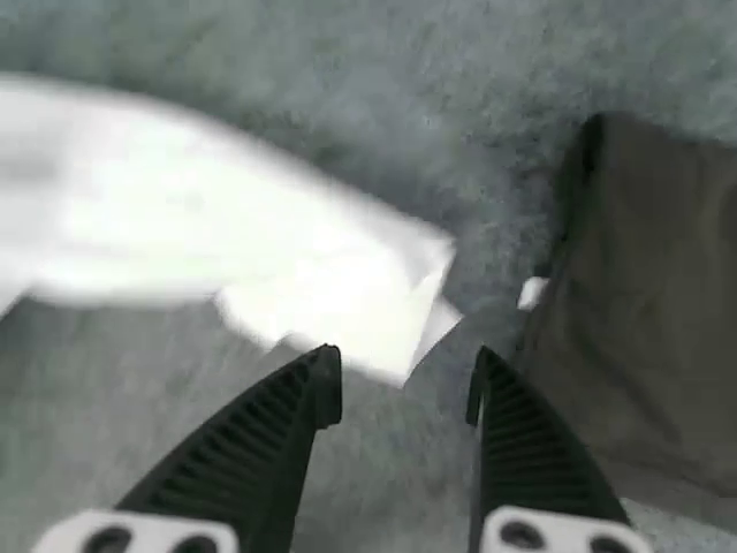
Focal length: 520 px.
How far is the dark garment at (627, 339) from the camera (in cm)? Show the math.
Physical span ≈ 17.5 cm
Opposite edges: (627, 116), (627, 495)
Span in the image = 495 - 116 = 379 px
Depth = focal length * physical span / span in the image = 520 * 17.5 / 379 = 24.0 cm
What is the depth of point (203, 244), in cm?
24.0
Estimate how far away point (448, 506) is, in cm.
27.2
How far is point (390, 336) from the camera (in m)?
0.25
